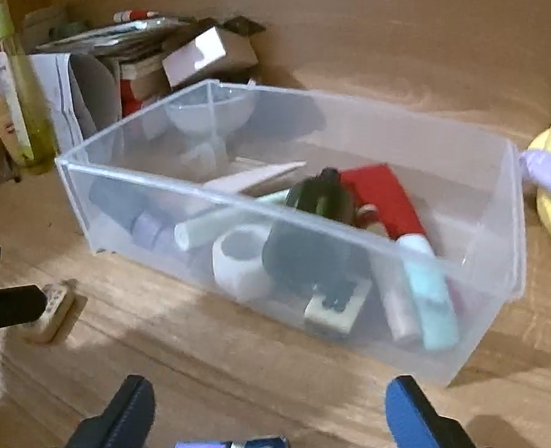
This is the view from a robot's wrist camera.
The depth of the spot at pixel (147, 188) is 184 mm.
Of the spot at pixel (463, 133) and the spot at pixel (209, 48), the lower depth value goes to the spot at pixel (463, 133).
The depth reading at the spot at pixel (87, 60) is 316 mm.
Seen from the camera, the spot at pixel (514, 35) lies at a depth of 267 mm.
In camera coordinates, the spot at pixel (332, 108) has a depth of 276 mm.
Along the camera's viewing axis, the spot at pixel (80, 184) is 216 mm out.
